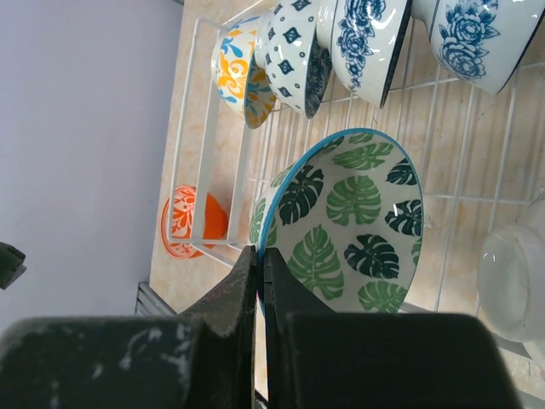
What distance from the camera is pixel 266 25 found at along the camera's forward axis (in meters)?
0.264

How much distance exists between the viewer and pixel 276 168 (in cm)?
45.8

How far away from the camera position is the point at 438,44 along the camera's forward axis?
0.174 m

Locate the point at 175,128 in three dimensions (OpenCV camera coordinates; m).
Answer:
(-0.219, -0.179, 0.755)

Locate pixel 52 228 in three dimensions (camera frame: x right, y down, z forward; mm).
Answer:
(-487, 47, 731)

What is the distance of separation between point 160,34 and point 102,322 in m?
0.923

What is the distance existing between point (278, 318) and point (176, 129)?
0.737 meters

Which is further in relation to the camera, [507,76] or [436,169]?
[436,169]

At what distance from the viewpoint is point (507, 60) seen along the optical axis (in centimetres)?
15.3

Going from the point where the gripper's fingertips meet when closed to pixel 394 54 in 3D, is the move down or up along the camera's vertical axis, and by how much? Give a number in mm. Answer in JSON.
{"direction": "up", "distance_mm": 110}

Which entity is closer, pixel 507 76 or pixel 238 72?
pixel 507 76

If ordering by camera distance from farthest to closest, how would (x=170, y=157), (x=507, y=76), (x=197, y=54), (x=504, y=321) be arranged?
1. (x=170, y=157)
2. (x=197, y=54)
3. (x=507, y=76)
4. (x=504, y=321)

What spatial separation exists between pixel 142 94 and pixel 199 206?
0.537 meters

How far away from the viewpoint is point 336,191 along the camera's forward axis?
0.203 meters

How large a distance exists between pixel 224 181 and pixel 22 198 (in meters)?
0.462

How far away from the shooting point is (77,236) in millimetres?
762

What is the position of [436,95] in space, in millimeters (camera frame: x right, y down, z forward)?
(144, -98, 290)

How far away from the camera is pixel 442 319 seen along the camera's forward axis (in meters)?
0.034

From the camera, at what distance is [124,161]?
2.625ft

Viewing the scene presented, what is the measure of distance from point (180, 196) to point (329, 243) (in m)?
0.395

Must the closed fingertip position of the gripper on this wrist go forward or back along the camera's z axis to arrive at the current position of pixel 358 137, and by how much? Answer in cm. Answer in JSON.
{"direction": "forward", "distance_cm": 2.1}

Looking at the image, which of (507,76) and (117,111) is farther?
(117,111)

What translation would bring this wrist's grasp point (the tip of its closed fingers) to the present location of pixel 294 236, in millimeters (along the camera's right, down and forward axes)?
(16, -4, 40)

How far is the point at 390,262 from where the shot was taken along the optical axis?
0.211 m

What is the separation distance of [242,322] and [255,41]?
267mm

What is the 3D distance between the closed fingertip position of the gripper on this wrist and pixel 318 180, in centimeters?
6.3

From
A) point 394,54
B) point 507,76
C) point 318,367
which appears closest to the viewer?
point 318,367
